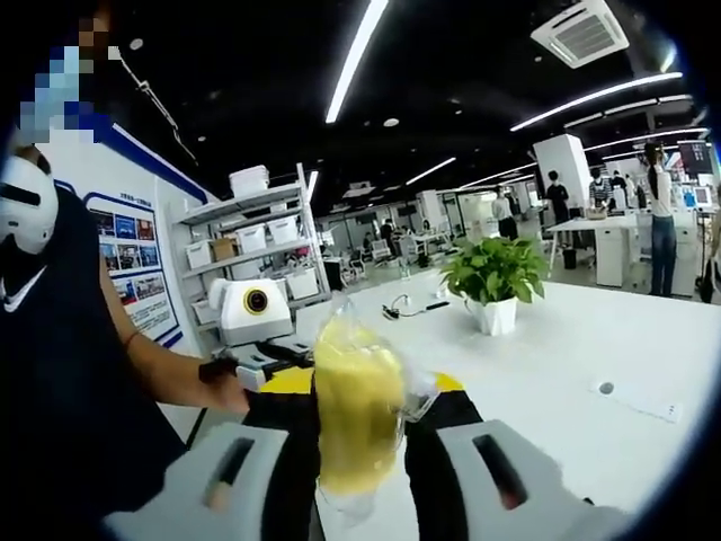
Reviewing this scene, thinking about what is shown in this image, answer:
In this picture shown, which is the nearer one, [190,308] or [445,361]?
[445,361]

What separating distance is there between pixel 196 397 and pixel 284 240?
2.052 meters

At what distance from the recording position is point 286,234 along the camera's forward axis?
2169 mm

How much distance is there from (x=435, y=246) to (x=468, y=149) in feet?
8.085

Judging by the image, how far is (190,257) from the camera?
1913 millimetres

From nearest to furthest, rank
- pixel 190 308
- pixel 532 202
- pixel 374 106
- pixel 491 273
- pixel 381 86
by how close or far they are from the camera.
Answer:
pixel 491 273
pixel 190 308
pixel 381 86
pixel 374 106
pixel 532 202

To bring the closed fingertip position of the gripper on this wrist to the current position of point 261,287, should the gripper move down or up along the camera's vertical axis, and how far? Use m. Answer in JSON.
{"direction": "up", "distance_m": 0.033}

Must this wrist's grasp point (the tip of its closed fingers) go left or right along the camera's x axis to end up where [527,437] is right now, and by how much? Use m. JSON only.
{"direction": "right", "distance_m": 0.290}

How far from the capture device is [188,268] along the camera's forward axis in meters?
2.052

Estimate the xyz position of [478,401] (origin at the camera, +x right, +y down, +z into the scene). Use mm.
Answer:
(259, 302, 424)

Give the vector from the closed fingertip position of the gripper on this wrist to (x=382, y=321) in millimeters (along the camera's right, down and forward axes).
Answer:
(83, 201, 962)

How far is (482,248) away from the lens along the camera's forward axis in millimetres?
637

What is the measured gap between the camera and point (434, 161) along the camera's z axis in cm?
496.9

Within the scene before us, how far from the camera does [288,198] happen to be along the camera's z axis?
2544 mm

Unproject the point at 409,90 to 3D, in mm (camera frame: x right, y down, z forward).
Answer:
(584, -2180, 2313)

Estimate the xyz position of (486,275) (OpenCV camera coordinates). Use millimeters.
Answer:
(357, 25, 622)

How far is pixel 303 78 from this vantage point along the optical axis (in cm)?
176.8

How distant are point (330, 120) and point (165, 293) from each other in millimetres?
2668

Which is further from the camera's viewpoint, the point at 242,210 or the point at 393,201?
the point at 393,201

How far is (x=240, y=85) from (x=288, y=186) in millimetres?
1204

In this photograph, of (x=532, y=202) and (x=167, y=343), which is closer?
(x=167, y=343)

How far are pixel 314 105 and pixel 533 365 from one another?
120.04 inches

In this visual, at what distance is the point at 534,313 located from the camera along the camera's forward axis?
2.298ft

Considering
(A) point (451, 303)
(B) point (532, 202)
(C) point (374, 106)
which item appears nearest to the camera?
(A) point (451, 303)

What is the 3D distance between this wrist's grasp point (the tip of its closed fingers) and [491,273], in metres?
0.564

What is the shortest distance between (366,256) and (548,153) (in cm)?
497.1

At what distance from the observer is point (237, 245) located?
2.120 metres
